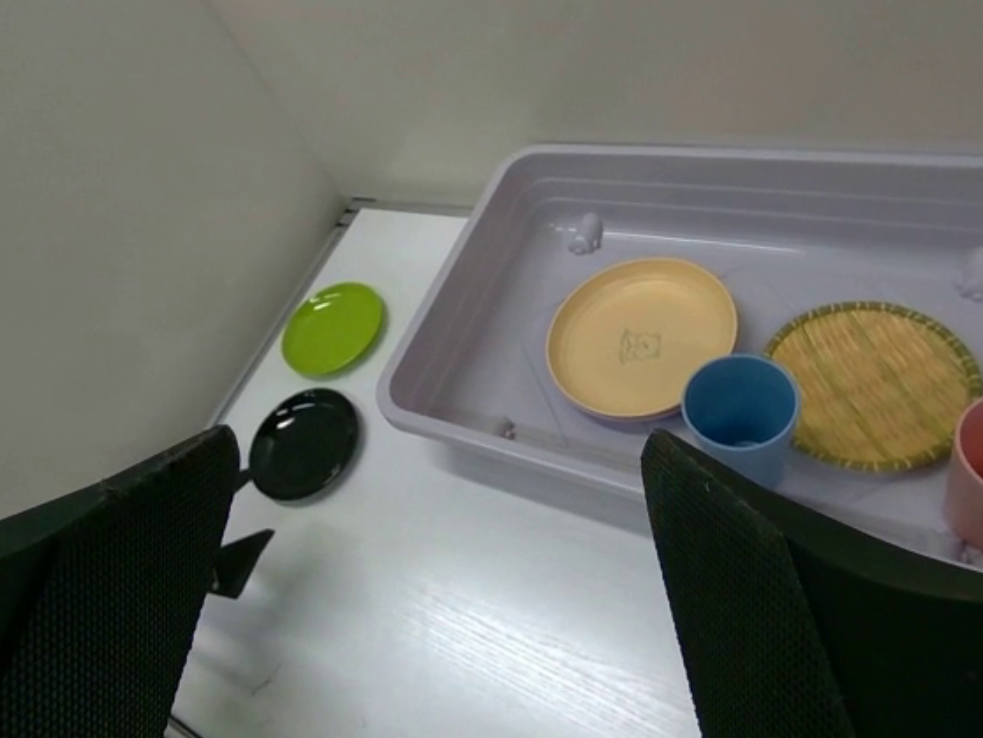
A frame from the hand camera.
- Pushing the blue cup leftward: does that bring it nearer the image centre?
(1) yes
(2) no
- (1)
- Where would you grab the blue cup, its right or left side, to pull it out toward the nearest side edge of the image?
(1) left
(2) right
- (2)
